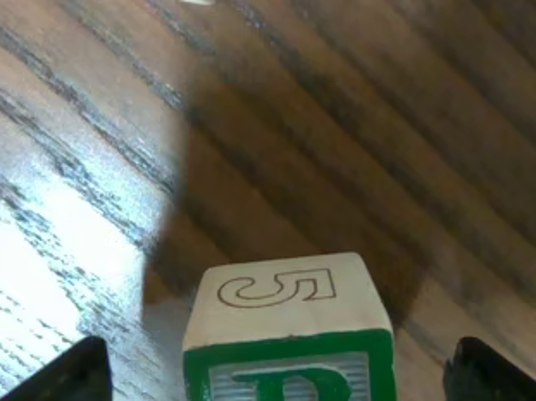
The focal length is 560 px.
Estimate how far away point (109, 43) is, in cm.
9.9
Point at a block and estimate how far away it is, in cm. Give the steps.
Position in the image: (288, 343)
Edge pixels: (187, 379), (391, 365)
Size in the image = √((391 - 187)² + (379 - 365)²) = 204 px
True size ≈ 2.9 cm
Depth = focal length × true size / size in the image = 560 × 2.9 / 204 = 8.0 cm
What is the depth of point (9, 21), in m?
0.10
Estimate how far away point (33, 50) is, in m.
0.10
